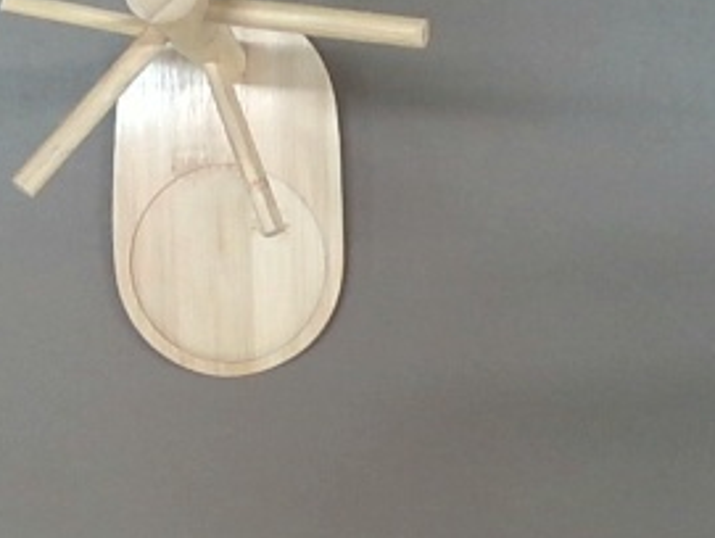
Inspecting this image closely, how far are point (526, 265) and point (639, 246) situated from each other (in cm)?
7.0

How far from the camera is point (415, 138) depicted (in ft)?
2.035

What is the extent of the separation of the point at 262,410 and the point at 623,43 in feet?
1.015

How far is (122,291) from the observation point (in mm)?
610

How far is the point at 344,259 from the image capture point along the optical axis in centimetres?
62.5

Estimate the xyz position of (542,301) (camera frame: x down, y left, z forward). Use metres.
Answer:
(0.021, -0.112, 0.636)

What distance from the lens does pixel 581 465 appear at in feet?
2.129

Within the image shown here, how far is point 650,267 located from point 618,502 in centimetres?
15.0

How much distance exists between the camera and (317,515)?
644 mm

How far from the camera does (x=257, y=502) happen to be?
64.0 cm

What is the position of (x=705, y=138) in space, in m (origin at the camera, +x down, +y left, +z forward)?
(-0.078, -0.207, 0.630)

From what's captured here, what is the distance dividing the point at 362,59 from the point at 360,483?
26.1 cm

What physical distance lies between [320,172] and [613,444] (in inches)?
9.84

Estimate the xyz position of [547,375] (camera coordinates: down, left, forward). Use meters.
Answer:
(0.067, -0.117, 0.641)

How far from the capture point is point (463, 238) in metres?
0.628

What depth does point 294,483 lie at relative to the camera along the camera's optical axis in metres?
0.640

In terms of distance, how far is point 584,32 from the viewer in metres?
0.619

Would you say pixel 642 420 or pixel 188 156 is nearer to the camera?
pixel 188 156

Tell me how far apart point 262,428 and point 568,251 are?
0.712 feet
